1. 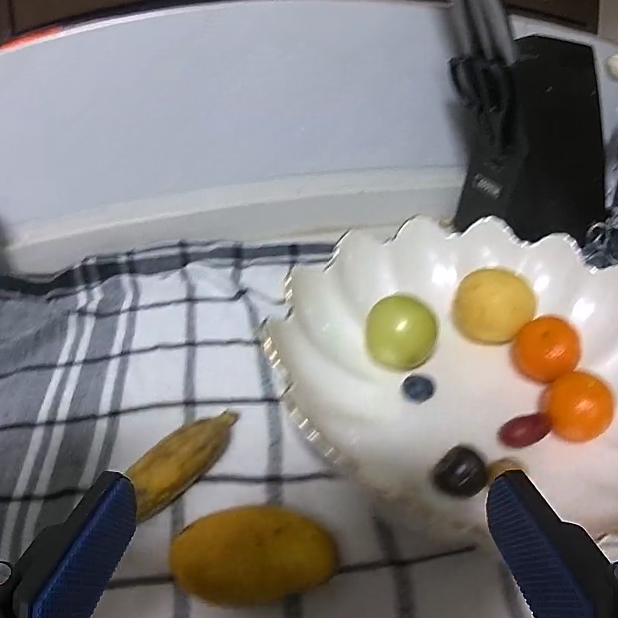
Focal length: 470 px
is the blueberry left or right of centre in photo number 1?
right

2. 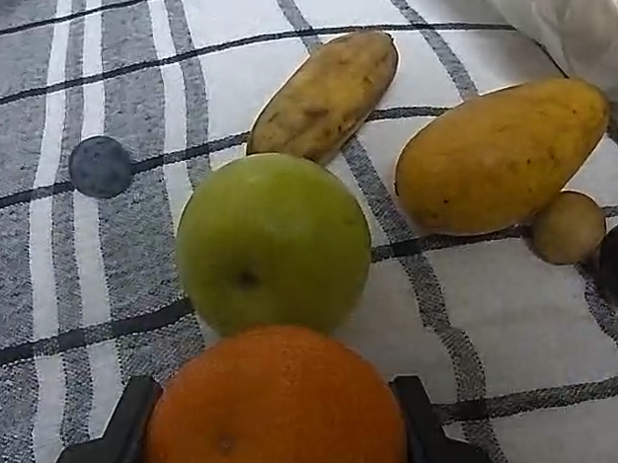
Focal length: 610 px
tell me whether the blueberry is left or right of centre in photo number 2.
left

